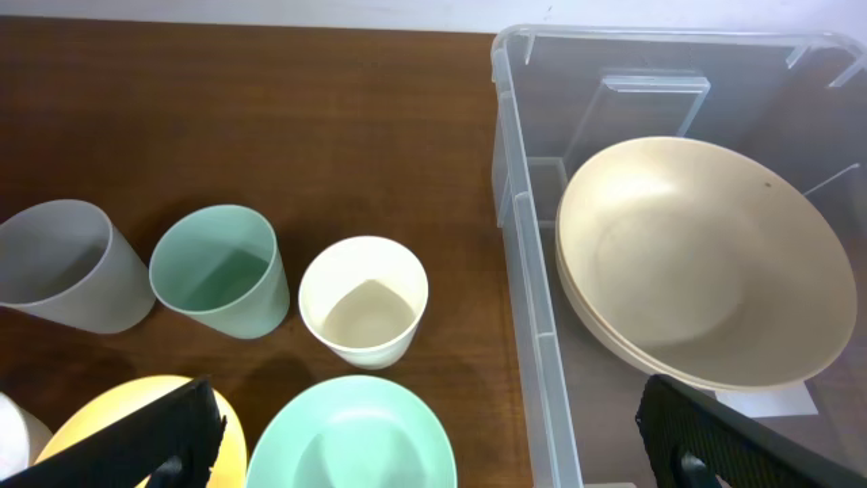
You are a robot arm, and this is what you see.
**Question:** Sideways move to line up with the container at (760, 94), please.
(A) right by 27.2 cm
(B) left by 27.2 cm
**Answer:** A

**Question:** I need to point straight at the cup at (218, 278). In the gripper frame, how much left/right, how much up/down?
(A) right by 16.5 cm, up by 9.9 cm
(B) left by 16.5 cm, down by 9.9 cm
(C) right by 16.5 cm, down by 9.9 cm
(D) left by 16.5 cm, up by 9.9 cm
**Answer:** B

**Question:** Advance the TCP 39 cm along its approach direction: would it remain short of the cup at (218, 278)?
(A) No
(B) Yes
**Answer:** A

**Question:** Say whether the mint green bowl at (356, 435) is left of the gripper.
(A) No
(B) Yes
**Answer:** B

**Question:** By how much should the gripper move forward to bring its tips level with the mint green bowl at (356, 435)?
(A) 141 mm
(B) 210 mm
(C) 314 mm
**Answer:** A

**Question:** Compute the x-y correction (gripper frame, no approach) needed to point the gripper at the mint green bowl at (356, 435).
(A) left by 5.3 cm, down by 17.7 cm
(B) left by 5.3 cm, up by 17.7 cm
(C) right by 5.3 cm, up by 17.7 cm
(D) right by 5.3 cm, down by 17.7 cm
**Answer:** A

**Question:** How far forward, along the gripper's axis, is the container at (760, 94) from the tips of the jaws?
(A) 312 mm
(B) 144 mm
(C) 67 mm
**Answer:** A

